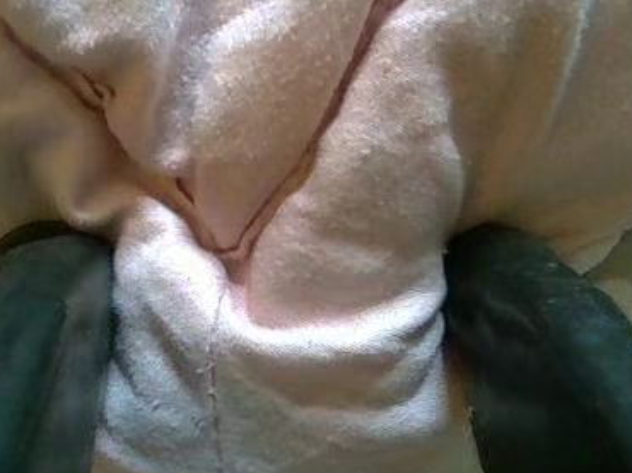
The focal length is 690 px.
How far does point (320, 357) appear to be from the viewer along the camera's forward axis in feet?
0.28

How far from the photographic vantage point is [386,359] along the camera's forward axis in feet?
0.28

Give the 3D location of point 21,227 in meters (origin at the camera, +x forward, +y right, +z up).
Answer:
(0.091, -0.041, 0.001)

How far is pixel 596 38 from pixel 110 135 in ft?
0.19

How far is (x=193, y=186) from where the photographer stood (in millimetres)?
83

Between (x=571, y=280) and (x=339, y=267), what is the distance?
0.087 feet

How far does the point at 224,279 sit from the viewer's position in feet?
0.29

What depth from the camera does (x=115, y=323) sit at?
0.09m

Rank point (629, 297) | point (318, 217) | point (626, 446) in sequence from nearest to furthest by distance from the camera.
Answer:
point (626, 446) → point (318, 217) → point (629, 297)

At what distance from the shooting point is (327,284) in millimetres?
84

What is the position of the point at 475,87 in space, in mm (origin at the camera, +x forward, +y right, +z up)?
(76, 17, 16)

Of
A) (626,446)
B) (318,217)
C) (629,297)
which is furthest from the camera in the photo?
(629,297)

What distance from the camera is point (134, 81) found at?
0.241 feet

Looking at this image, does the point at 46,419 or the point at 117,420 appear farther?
the point at 117,420

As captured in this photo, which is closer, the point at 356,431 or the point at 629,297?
the point at 356,431

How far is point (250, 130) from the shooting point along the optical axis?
77 millimetres

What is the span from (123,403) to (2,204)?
3.1 centimetres

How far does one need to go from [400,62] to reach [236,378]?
44 mm

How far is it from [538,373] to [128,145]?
0.05 m

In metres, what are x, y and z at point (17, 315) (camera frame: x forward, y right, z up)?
(0.068, -0.031, -0.008)

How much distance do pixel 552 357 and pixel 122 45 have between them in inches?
2.14

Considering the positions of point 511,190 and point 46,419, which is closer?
point 46,419

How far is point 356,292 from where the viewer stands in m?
0.09
